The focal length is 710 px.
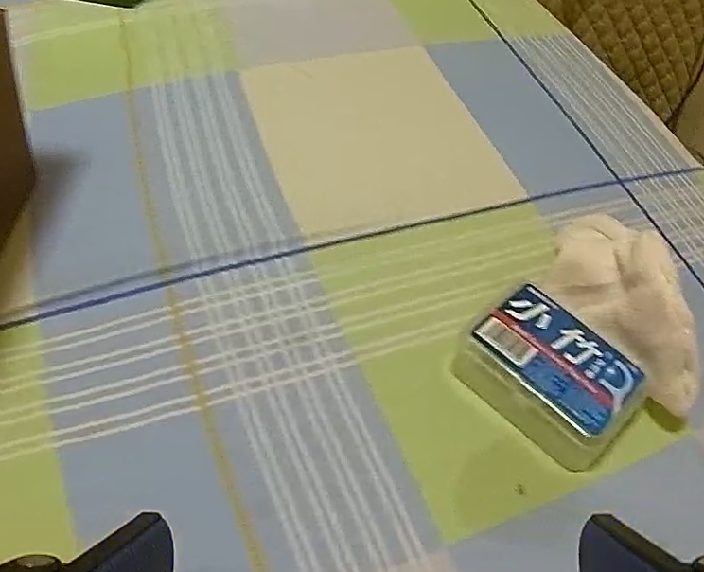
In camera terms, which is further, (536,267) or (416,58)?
(416,58)

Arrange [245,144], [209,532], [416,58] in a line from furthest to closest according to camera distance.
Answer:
[416,58]
[245,144]
[209,532]

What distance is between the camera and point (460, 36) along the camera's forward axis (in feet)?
1.788

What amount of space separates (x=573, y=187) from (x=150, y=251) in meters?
0.266

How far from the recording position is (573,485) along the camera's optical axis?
0.999 ft

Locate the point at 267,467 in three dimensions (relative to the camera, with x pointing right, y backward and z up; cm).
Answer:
(-3.7, -29.7, -7.8)

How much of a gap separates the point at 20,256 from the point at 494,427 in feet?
0.871

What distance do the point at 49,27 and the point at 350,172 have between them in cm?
29.2

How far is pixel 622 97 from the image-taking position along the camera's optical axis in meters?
0.520

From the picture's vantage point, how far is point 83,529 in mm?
269

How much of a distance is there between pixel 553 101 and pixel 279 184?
225 mm

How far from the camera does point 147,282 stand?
1.165 feet

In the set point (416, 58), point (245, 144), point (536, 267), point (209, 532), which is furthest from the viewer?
point (416, 58)

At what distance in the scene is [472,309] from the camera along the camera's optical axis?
1.205ft

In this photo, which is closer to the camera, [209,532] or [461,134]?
[209,532]

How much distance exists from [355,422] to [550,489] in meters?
0.095

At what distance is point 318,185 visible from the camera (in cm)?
41.4

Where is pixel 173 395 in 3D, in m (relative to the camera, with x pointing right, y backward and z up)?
(-0.083, -0.317, -0.049)

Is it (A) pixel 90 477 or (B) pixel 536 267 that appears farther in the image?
(B) pixel 536 267

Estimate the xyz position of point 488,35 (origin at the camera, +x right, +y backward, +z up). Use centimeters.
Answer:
(11.1, -55.3, 20.9)

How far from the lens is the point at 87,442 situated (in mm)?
295

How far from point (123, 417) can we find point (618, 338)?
23.6 cm

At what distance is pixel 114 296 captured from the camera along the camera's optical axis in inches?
13.71
